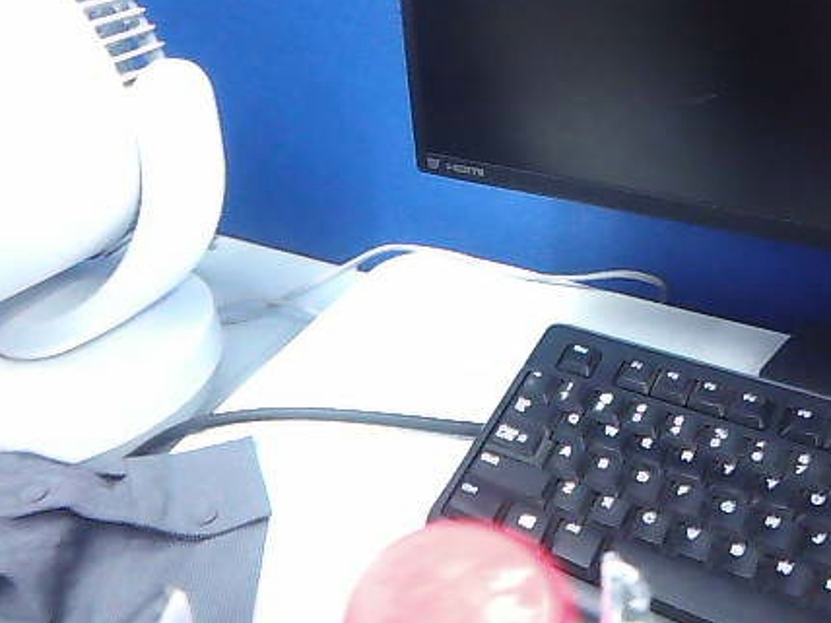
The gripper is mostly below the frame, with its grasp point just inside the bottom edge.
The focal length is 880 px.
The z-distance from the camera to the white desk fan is 434 millimeters.
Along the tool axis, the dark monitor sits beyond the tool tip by 267 millimeters.
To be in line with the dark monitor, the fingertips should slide 119 millimeters right.
